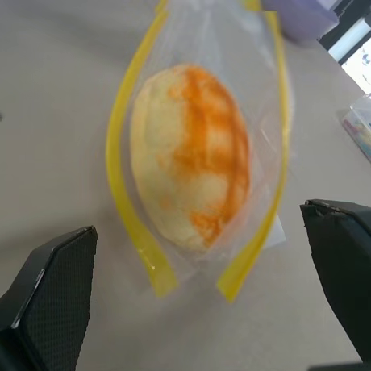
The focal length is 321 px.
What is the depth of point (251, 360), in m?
0.156
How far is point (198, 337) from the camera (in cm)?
15.0
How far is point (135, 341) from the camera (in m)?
0.135
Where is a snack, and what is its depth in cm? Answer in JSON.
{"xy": [190, 162], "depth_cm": 14.0}
